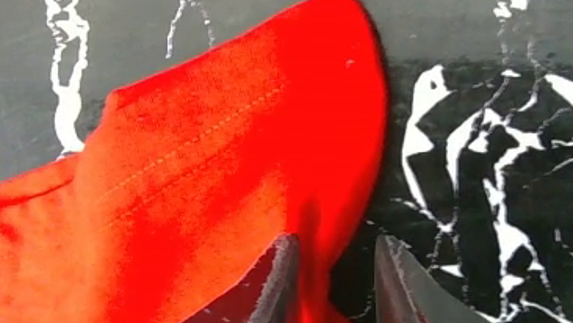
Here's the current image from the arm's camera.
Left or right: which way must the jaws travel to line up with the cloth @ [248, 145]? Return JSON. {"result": "left"}
